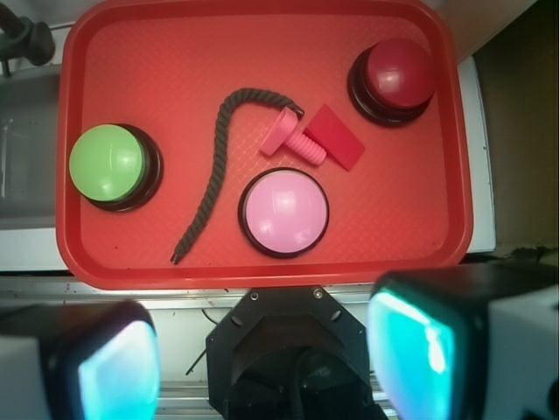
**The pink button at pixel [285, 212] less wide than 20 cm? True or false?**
true

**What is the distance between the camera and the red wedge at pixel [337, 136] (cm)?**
27.8 cm.

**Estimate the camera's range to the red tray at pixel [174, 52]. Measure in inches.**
It's 11.6 in away.

